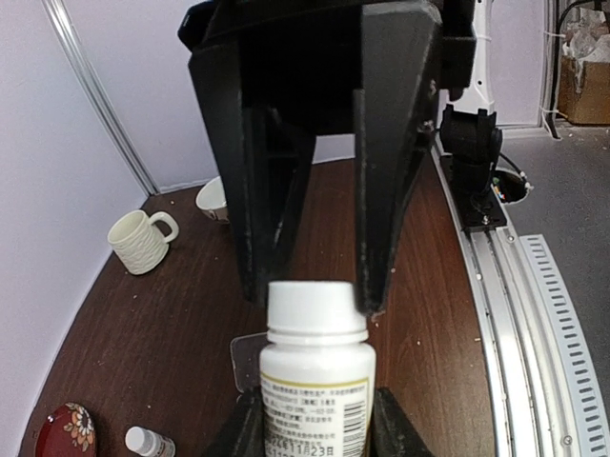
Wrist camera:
**Question:** If every pixel's y were replaced by height minus y, which side would the small white bottle at pixel 143,442 land on, right or left?
**Answer:** left

**Question:** If this photo were printed and then turned round through a half circle, which side would the small white bottle at pixel 143,442 be on, left or right?
**Answer:** right

**Question:** If two balls were rolled at equal speed straight from the camera, one to the small white bottle at pixel 143,442 and one to the cap at pixel 306,308, which object would be hit later, the cap at pixel 306,308 or the small white bottle at pixel 143,442?
**Answer:** the small white bottle

**Question:** Leaving out the nearer of the cap at pixel 306,308 and the small white bottle at pixel 143,442 to the camera, is the small white bottle at pixel 143,442 the one left?
**Answer:** yes

**Question:** Cropping slivers off the image's lower edge, which object is lost sooner, the small white bottle at pixel 143,442 or the cap at pixel 306,308?
**Answer:** the small white bottle

